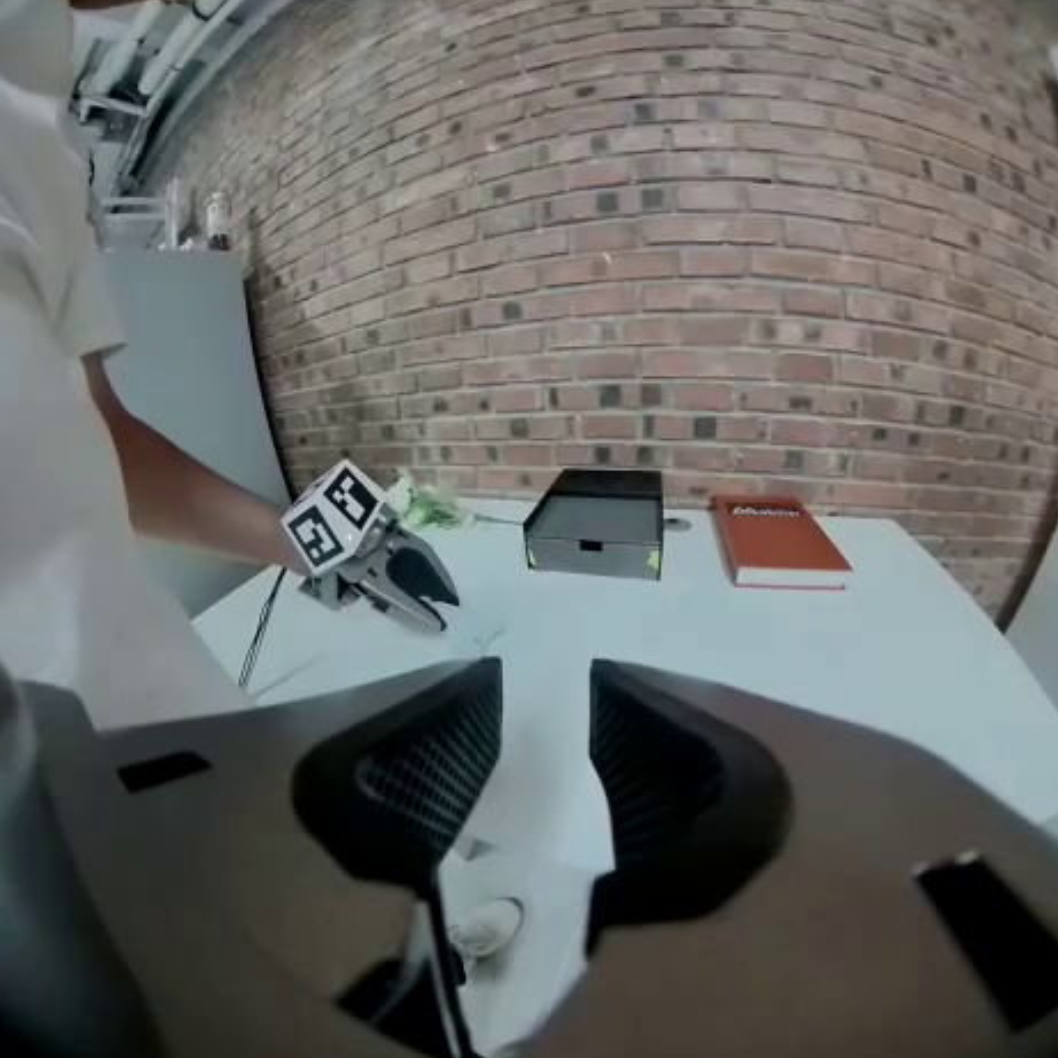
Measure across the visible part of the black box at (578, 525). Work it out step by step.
Actual size ≈ 21.0 cm
Edge pixels: (524, 525), (662, 525)
Size in the image = 662 − 524 = 138 px
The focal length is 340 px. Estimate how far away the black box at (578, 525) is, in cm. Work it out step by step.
Depth = focal length × actual size / size in the image = 340 × 21.0 / 138 = 51.7 cm
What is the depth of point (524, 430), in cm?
72.3
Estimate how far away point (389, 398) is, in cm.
78.7
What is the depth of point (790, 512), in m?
0.556
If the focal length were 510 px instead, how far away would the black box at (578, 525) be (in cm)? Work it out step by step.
Depth = focal length × actual size / size in the image = 510 × 21.0 / 138 = 77.6 cm
